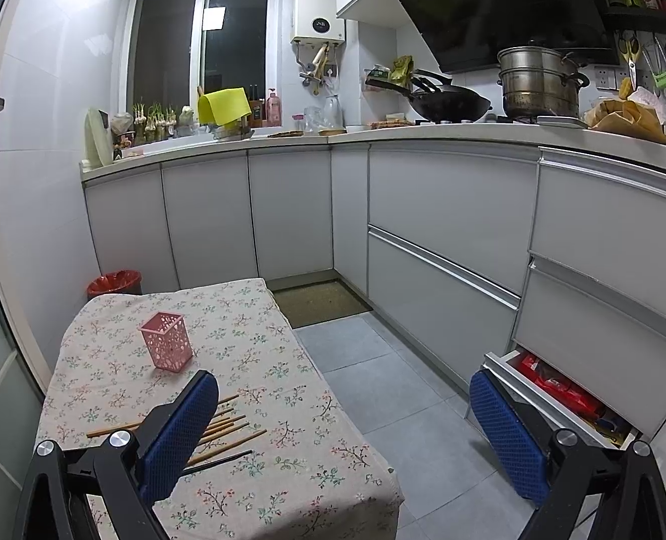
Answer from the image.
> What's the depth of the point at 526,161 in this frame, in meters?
Approx. 0.515 m
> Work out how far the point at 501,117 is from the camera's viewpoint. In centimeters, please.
Approx. 76.1 cm
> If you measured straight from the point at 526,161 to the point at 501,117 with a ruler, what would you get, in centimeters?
Approx. 36.7 cm
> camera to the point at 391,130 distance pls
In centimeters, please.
Approx. 92.1 cm
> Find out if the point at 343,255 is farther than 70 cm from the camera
Yes
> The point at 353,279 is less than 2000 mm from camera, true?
Yes
